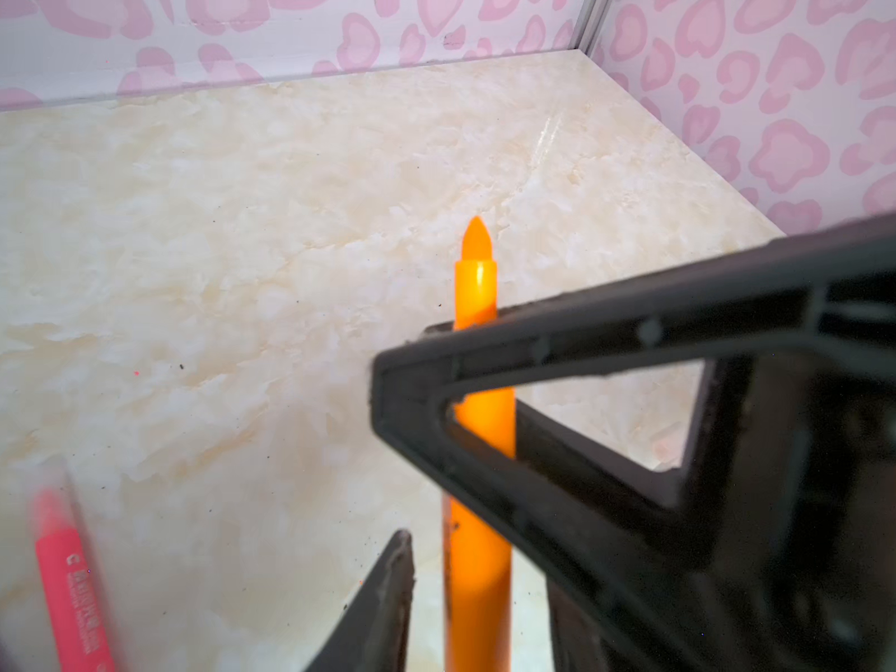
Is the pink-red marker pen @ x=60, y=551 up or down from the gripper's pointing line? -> down
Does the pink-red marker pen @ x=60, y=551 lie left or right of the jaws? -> left
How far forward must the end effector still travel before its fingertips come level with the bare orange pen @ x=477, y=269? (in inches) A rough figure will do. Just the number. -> 1
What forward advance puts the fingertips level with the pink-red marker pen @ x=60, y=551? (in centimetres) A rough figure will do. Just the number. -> 6
